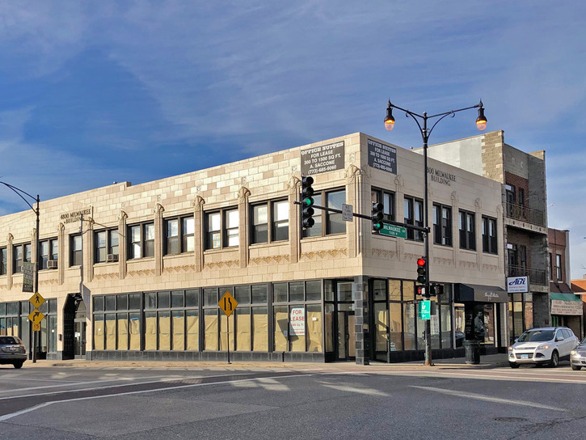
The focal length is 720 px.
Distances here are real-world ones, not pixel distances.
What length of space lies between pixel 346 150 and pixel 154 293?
13.7 meters

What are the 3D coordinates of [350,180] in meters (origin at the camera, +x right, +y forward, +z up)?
(2.32, 29.07, 1.58)

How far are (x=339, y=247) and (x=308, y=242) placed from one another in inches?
66.4

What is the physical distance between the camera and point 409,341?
31118mm

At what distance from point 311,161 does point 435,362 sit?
999cm

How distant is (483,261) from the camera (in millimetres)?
36695

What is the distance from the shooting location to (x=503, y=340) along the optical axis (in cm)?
3787

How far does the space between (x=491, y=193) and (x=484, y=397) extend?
23.9 m

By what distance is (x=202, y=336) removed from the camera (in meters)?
34.4

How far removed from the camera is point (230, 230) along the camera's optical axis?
110 ft

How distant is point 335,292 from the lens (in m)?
30.0

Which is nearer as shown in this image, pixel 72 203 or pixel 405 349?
pixel 405 349

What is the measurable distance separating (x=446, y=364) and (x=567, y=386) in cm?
1084

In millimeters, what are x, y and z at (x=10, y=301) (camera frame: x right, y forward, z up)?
(-18202, 46052, -5241)

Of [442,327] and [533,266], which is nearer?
[442,327]

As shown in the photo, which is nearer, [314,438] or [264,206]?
[314,438]

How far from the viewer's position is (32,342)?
43186mm

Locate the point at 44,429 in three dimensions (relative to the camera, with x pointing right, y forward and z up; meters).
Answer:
(-4.09, 11.72, -3.43)

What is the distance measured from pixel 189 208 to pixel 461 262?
44.2ft

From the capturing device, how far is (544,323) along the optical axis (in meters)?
43.2

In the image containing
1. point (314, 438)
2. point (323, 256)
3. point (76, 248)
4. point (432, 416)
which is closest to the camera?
point (314, 438)

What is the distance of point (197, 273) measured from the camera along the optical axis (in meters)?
34.8

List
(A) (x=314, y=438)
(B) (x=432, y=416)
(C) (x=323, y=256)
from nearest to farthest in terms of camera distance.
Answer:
(A) (x=314, y=438) < (B) (x=432, y=416) < (C) (x=323, y=256)
